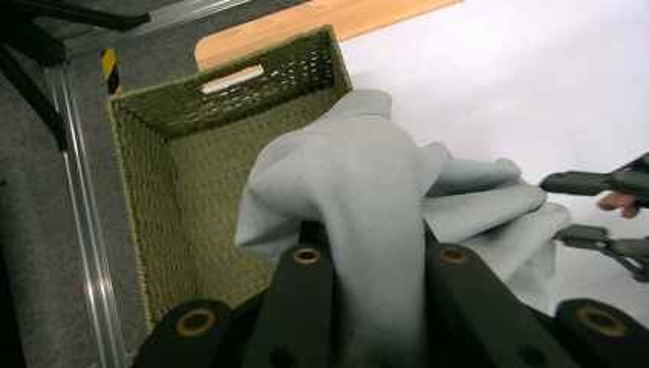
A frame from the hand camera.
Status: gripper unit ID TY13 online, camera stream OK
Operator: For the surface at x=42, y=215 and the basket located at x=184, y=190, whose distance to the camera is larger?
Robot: The surface at x=42, y=215
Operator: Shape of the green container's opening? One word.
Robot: Rectangular
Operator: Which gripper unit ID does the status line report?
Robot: The gripper unit ID is TY13.
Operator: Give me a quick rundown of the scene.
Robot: A dark gripper in the foreground has hold of a bunched-up light grey cloth, partly over a green woven basket. A second dark gripper is at the right near the other end of the cloth, with someone's fingers visible by it. There's a white surface on the right, and grey carpet with a metal rail on the left.
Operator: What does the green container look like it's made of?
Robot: It looks like woven cord or a similar wicker-style fibre.
